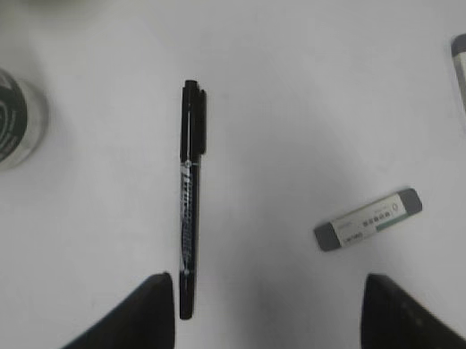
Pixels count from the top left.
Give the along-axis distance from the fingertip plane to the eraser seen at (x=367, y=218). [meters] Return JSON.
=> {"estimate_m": 0.139}
